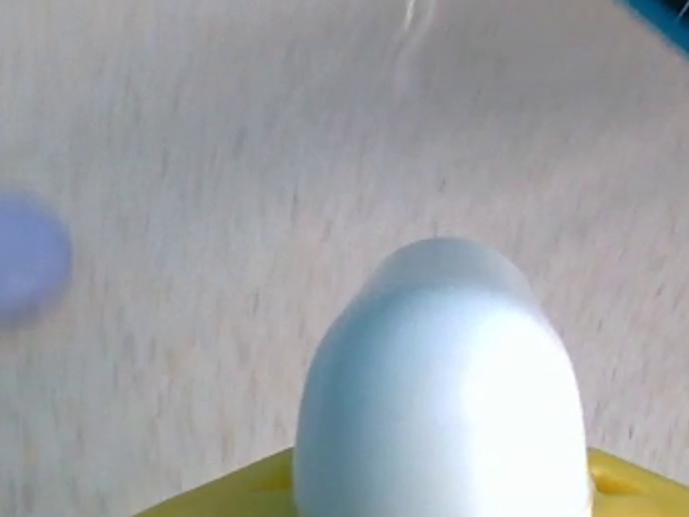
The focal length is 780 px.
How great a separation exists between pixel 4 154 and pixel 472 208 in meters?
0.21

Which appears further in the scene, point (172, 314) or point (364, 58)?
point (364, 58)

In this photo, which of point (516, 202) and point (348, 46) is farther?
point (348, 46)

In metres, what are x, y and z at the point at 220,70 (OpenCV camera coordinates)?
(-0.062, -0.095, 0.398)

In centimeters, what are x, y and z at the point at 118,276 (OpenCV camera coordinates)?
(-8.4, 0.6, 30.4)

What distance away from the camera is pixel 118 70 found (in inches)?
14.84

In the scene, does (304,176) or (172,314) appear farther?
(304,176)

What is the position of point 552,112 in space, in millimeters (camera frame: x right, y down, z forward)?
(129, -90, 466)

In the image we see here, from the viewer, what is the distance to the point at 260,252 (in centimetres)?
33.1

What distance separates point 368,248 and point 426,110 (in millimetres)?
117

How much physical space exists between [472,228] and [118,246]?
16.3 cm

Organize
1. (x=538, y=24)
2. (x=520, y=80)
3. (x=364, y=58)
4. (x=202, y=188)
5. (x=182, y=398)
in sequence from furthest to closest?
1. (x=538, y=24)
2. (x=520, y=80)
3. (x=364, y=58)
4. (x=202, y=188)
5. (x=182, y=398)

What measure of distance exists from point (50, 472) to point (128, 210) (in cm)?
11.1

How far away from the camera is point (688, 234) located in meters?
0.43

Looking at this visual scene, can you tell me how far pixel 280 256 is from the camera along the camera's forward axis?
13.11 inches

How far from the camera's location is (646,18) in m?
0.63

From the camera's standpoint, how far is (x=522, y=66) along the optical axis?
0.49 metres

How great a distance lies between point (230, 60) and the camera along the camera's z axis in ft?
1.33

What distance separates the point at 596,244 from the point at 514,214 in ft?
0.16

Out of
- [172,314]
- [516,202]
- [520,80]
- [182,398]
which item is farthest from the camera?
[520,80]

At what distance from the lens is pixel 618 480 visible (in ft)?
0.24

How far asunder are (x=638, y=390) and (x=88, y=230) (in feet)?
0.80

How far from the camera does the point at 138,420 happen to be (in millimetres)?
271
